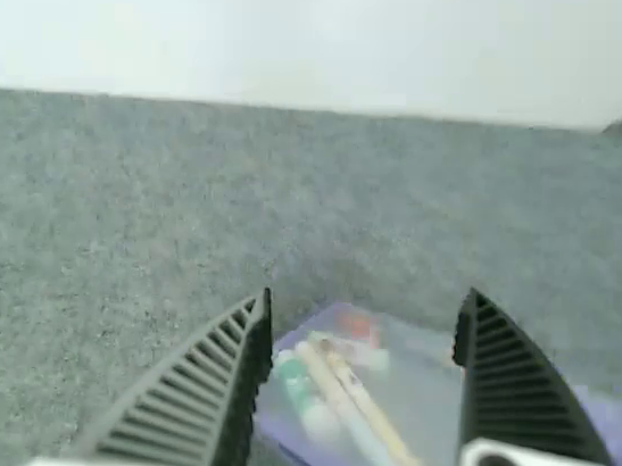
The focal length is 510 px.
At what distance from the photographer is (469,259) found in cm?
47.0

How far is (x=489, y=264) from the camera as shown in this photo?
0.474m

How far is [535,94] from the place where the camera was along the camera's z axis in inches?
22.78

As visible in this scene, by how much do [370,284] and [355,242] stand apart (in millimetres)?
41

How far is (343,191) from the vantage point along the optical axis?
0.473m

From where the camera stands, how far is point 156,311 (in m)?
0.365

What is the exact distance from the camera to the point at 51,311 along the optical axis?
0.346 meters

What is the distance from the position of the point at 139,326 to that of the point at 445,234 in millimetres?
280

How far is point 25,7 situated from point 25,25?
16 millimetres

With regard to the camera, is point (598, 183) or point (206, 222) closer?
point (206, 222)

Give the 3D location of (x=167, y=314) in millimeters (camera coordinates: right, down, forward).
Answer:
(-102, 58, 367)

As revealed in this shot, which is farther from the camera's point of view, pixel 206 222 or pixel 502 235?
pixel 502 235

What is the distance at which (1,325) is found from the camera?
333 mm

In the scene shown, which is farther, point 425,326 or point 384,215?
point 384,215

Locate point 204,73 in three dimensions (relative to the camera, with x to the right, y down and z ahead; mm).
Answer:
(-97, -145, 464)

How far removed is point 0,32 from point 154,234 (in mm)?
196

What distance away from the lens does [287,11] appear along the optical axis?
1.410ft
